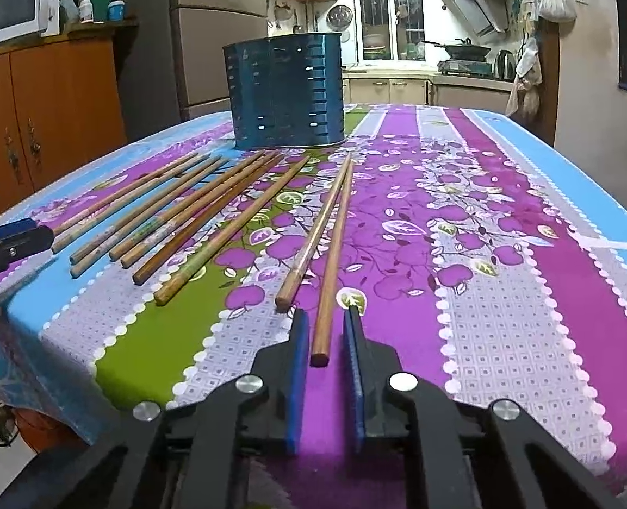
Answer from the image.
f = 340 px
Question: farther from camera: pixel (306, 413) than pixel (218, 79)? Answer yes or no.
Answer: No.

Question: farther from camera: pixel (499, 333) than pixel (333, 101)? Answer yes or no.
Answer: No.

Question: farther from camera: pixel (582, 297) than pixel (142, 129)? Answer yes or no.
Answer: No.

